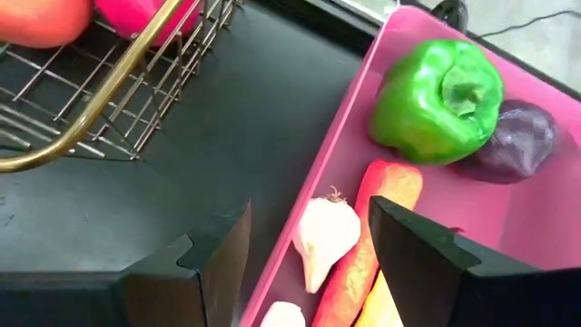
Prompt: If x increases rightward in the image, is the image x of the carrot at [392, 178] minus the image x of the purple eggplant positive or negative?
Response: negative

Prompt: Which side of the frame, left or right, would you cut away to lose the carrot while keeping the purple eggplant?
Response: left

Prompt: Taking max over x of the image's centre point and the green pepper at [434, 117], which would be picked, the centre or the object?
Response: the object

Prompt: To spot the green pepper at [434, 117] near the beginning of an edge-to-edge sweep of the photo, should the sweep begin at the right or left edge?
Response: right

